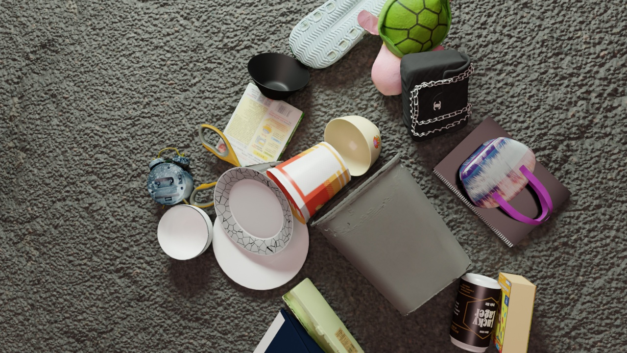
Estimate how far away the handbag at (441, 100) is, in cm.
80.0
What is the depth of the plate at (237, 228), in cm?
88.8
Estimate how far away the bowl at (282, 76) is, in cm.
90.1
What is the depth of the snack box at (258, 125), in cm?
93.3
